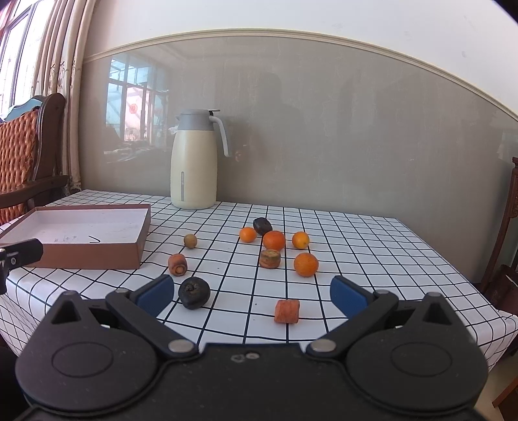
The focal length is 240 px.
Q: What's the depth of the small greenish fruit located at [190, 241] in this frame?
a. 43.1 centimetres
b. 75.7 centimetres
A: a.
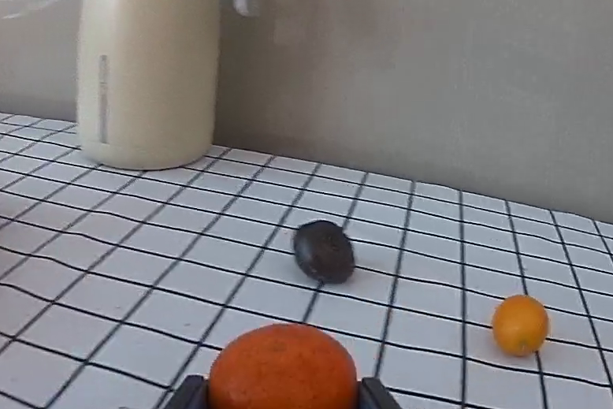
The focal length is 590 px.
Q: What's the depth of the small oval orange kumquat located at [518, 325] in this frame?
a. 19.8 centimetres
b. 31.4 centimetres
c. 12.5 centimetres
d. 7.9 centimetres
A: b.
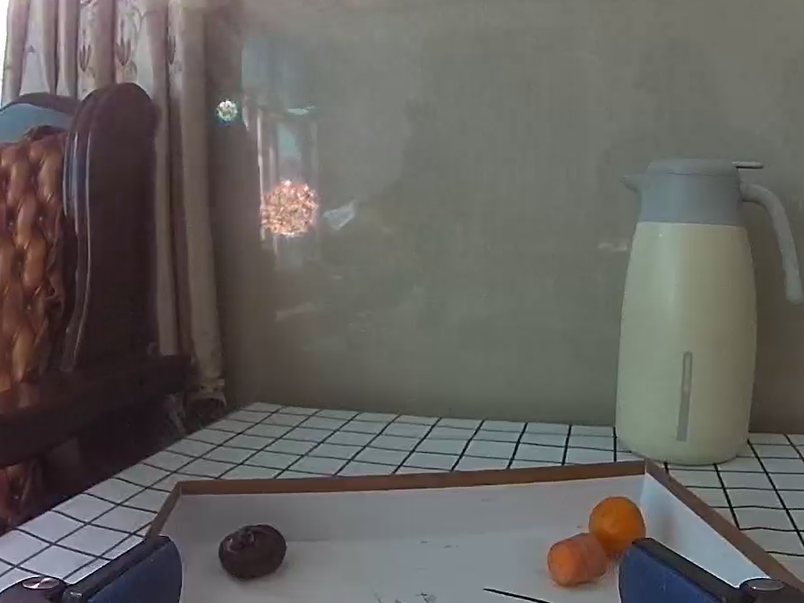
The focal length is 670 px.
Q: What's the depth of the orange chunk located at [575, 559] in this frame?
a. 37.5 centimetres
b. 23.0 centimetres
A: a.
